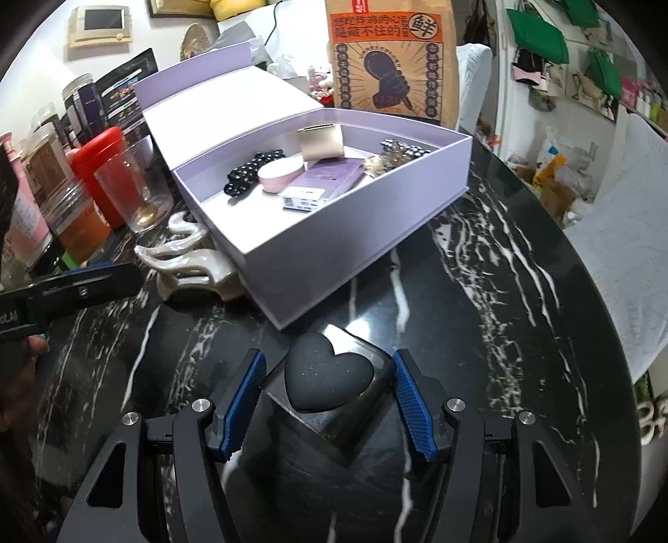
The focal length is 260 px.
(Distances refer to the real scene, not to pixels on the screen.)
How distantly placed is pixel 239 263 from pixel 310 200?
0.10 metres

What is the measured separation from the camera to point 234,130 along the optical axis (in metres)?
0.27

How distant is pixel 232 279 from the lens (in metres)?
0.14

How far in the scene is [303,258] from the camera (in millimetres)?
129

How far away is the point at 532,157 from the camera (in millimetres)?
1410

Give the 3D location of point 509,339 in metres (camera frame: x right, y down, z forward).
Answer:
(0.102, 0.037, 0.120)

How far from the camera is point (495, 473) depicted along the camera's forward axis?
0.07 metres

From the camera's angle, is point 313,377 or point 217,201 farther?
point 217,201

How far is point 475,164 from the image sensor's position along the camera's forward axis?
0.887ft

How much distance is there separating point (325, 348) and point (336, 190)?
0.496 ft

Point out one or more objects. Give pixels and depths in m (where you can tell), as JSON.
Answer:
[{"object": "open lilac box", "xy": [334, 247], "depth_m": 0.140}, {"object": "brown paper bag", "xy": [388, 54]}, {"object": "pearly wavy hair clip", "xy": [187, 267], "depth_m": 0.148}, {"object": "black heart", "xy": [329, 376], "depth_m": 0.087}, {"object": "clear glass", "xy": [133, 188]}, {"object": "red canister", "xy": [96, 162]}]

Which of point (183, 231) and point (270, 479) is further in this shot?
point (183, 231)

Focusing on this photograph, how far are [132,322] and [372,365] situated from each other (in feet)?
0.65

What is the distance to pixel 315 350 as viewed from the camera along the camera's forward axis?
3.74 inches

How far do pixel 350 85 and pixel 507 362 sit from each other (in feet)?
1.12

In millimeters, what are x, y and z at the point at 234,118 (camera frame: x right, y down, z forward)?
(-127, -202, 275)

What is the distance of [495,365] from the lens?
0.11m

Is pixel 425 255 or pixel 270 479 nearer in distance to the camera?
pixel 270 479
